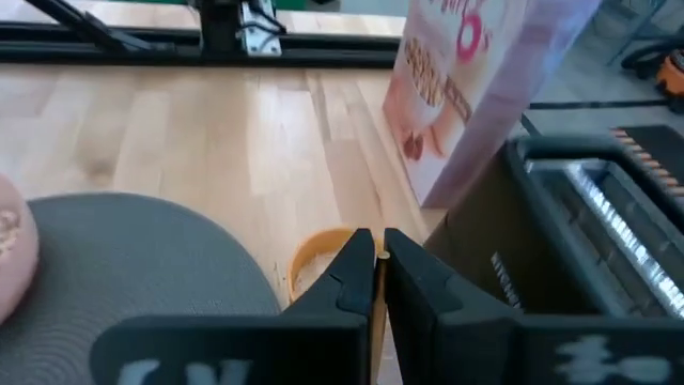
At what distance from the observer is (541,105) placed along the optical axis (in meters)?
2.130

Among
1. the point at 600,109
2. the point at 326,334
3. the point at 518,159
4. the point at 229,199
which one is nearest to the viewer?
the point at 326,334

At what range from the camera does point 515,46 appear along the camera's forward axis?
9.91 inches

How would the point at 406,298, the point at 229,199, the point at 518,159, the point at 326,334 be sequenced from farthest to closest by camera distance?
1. the point at 229,199
2. the point at 518,159
3. the point at 406,298
4. the point at 326,334

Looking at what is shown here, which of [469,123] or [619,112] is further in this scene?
[619,112]

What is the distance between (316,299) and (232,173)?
35.4 cm

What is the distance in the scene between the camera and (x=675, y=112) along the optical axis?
7.500 ft

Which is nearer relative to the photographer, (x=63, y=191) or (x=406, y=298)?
(x=406, y=298)

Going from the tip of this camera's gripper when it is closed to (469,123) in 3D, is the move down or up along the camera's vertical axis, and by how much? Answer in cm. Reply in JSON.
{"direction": "up", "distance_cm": 7.8}

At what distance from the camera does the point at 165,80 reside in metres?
0.481

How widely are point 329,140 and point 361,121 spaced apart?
0.065 metres

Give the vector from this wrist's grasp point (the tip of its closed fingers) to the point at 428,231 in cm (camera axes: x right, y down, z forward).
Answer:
(8.7, 2.8, 27.5)

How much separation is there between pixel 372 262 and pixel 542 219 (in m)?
0.179

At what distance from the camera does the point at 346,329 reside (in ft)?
0.110

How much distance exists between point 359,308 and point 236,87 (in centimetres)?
49.0

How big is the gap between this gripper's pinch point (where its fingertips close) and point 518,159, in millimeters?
179

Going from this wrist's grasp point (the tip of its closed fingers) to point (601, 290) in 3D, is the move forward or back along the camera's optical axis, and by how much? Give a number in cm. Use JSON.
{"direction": "forward", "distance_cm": 7.6}

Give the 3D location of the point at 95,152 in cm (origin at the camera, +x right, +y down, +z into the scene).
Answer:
(-27.4, -4.2, 38.3)

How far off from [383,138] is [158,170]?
0.279m

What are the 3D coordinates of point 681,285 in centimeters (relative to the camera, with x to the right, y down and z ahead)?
(20.0, 5.6, 20.2)

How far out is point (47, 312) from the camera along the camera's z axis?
27.3 cm

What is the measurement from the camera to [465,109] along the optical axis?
0.312m

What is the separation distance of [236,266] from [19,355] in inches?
6.41

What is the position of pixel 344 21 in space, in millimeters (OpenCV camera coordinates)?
(8, -322, 662)

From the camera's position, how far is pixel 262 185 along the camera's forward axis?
1.281ft

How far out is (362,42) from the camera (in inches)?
23.54

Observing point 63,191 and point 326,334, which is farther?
point 63,191
